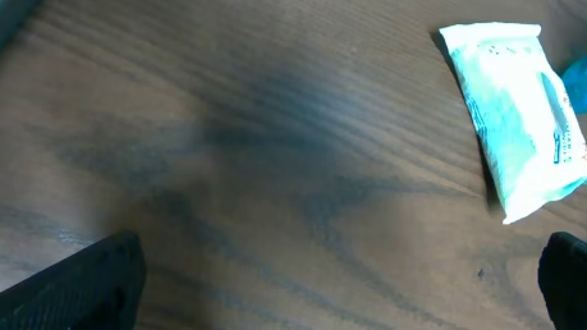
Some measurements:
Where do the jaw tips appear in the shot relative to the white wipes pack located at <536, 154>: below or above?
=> below
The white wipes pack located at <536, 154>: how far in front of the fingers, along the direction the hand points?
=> roughly 124 millimeters
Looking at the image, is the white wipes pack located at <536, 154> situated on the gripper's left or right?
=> right
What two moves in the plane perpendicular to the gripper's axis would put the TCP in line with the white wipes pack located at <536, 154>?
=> right: 110 millimeters; down: 51 millimeters
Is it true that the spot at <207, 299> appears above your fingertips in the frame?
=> no
